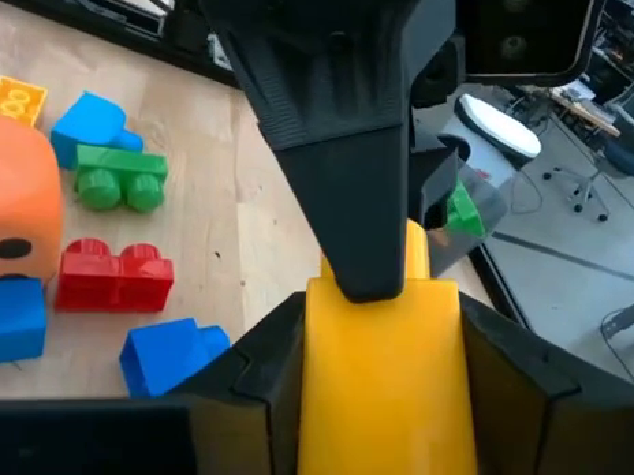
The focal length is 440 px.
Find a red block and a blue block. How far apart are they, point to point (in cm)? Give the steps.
Red block: at (107, 283), depth: about 26.0 cm
Blue block: at (168, 350), depth: about 24.6 cm
Gap across the image: about 5.5 cm
Depth gap = 26.0 - 24.6 = 1.4 cm
Total distance = sqrt(gap across the image^2 + depth gap^2) = sqrt(5.5^2 + 1.4^2) = 5.7 cm
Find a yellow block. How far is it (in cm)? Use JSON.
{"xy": [17, 98], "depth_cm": 33.2}
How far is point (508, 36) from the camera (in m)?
0.152
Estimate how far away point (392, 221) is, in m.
0.089
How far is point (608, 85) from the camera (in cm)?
421.1
